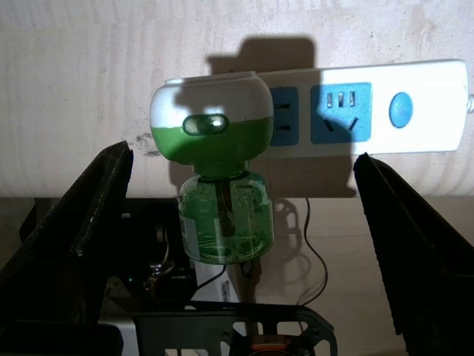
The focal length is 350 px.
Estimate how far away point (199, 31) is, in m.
0.248
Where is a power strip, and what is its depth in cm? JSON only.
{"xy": [374, 110], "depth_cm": 20.8}
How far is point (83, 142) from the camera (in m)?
0.286
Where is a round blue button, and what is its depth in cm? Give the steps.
Location: (401, 104)
Opposite edges: (400, 92), (400, 128)
Size in the image = 128 - 92 = 36 px
Actual size ~ 2.1 cm
Depth = focal length * actual size / size in the image = 350 * 2.1 / 36 = 20.4 cm
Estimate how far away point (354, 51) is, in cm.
23.5
